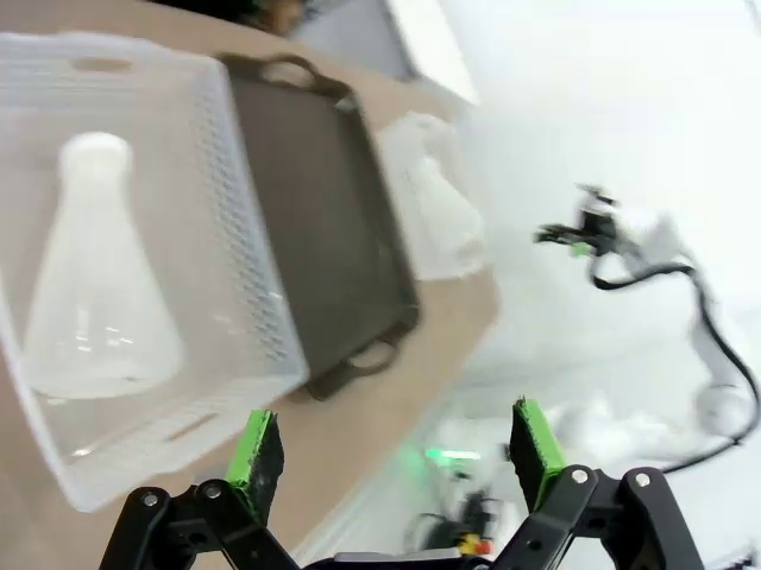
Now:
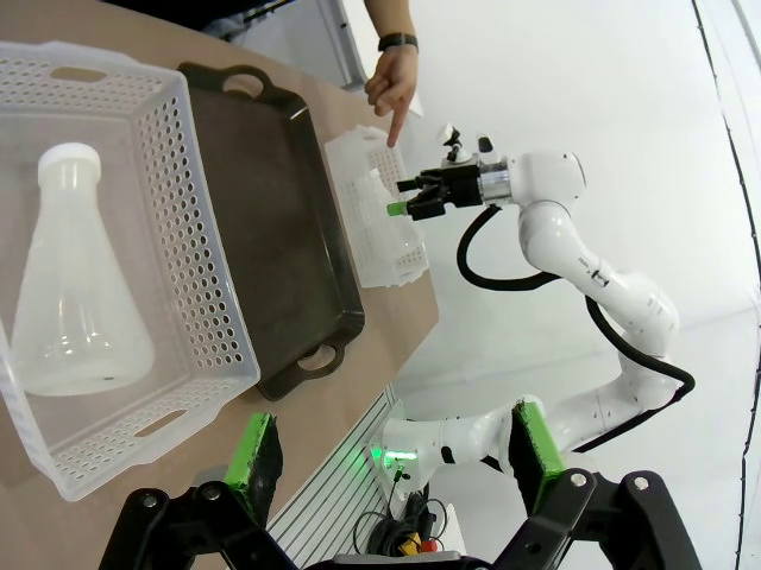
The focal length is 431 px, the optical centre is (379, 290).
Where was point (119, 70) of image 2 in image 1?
[144, 57]
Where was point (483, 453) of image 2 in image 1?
hidden
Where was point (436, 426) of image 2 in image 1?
[497, 424]
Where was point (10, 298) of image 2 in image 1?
[33, 295]
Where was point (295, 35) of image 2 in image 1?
[344, 28]
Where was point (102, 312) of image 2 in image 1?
[125, 309]
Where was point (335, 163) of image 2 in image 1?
[388, 152]
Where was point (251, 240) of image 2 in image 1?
[298, 232]
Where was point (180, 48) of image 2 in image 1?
[214, 37]
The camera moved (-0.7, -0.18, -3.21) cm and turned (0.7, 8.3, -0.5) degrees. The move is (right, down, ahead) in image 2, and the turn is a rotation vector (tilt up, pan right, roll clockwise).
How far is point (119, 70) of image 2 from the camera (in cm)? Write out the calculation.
Match in image 1: (144, 57)
Lens distortion: too large to triangulate
Estimated depth ≈ 26.3 cm
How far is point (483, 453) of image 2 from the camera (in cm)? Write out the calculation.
Match in image 1: hidden, so can't triangulate
Estimated depth ≈ 100.2 cm
